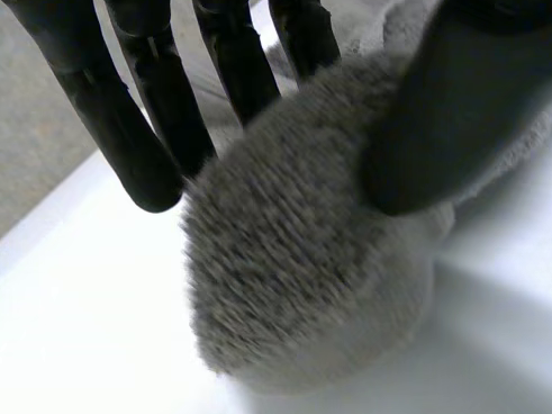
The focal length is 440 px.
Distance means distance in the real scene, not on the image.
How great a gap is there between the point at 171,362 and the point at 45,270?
0.768ft

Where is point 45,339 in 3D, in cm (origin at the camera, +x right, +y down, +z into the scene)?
(-16.6, 9.6, 31.9)

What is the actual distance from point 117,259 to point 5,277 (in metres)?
0.216

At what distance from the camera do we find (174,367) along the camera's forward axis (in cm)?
22.6

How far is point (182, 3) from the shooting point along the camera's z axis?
64.1cm

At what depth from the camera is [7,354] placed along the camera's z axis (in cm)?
33.9

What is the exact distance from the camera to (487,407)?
0.476 ft

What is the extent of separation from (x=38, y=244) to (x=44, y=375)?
0.217 meters

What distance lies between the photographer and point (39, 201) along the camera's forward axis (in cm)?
61.6

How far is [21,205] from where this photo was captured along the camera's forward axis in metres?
0.608

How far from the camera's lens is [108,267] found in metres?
0.332

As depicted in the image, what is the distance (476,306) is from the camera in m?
0.169

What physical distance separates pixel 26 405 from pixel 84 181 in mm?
313

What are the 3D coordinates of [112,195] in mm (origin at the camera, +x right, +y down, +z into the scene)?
(-158, -11, 428)

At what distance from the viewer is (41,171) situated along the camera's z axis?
609mm

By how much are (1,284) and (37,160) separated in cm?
21.1

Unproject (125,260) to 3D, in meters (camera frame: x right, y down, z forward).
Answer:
(-0.110, 0.039, 0.324)
